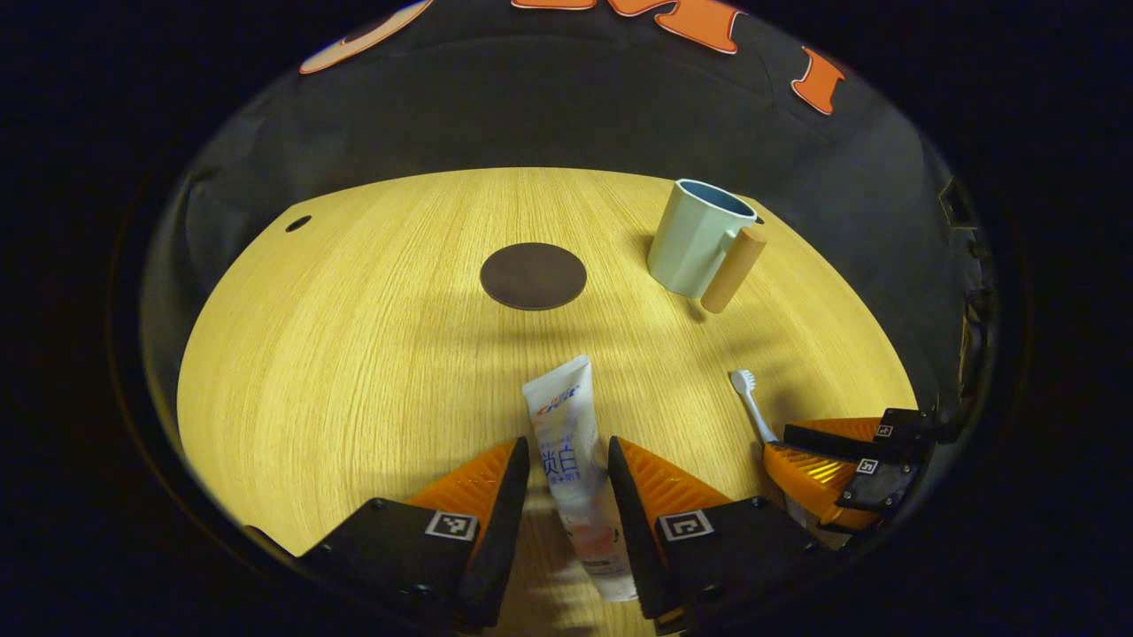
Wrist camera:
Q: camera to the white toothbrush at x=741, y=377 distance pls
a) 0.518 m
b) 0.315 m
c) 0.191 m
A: c)
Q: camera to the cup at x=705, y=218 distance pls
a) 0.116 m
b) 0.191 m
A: b)
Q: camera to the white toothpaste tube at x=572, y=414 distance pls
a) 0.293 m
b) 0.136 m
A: b)
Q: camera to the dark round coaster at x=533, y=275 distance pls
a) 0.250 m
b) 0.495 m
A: a)
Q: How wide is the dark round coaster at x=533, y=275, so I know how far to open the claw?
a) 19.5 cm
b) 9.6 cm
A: b)
